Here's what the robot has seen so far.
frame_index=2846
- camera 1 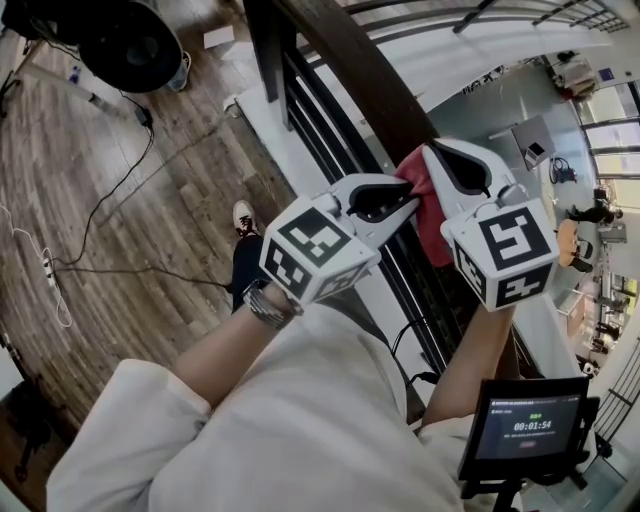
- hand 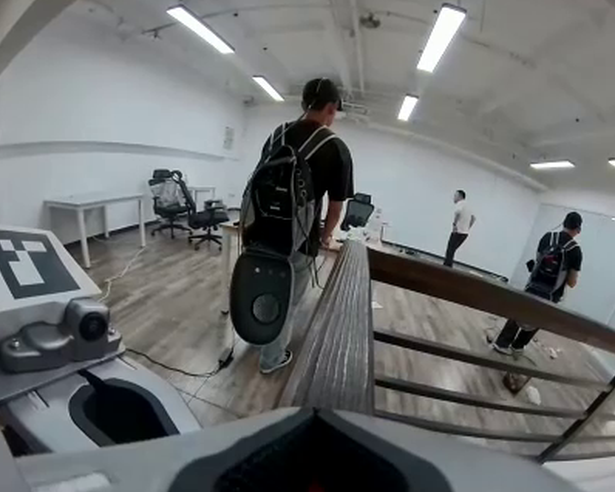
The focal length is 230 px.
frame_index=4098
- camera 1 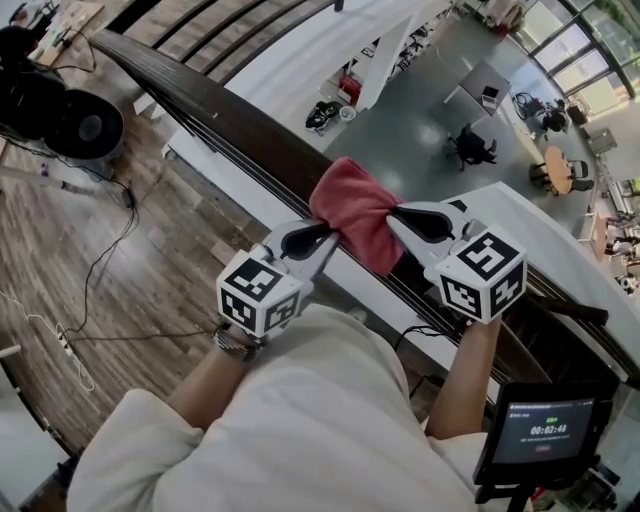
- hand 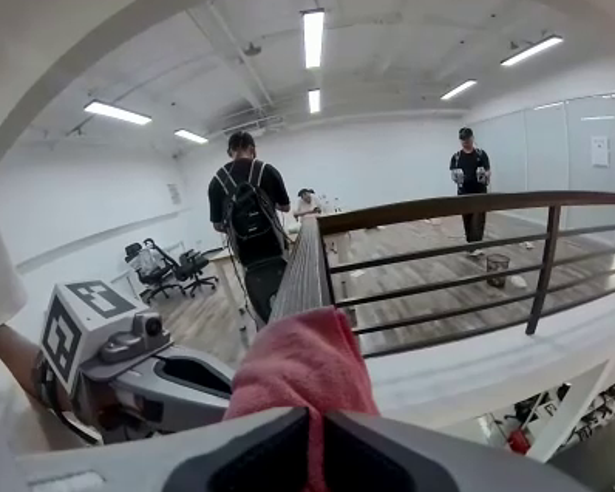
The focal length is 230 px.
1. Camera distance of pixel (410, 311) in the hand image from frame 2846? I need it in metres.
Roughly 2.33 metres.
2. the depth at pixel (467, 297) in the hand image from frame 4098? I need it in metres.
Roughly 1.77 metres.
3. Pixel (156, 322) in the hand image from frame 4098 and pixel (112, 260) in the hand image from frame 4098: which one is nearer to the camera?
Pixel (156, 322) in the hand image from frame 4098.
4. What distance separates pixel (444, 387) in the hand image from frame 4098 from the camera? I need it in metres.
Roughly 0.89 metres.
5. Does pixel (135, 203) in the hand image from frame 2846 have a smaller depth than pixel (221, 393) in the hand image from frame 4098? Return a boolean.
False
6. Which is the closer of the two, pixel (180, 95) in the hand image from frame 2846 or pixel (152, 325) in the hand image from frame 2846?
Pixel (152, 325) in the hand image from frame 2846.
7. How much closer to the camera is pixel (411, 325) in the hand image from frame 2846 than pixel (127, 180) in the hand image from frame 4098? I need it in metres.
1.98 metres.
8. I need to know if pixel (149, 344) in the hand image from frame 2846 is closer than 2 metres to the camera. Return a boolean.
True
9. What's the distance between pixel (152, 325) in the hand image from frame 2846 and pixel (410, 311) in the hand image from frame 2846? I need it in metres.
Roughly 2.42 metres.
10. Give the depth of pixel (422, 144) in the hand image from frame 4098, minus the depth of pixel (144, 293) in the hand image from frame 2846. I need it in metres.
3.74 metres.
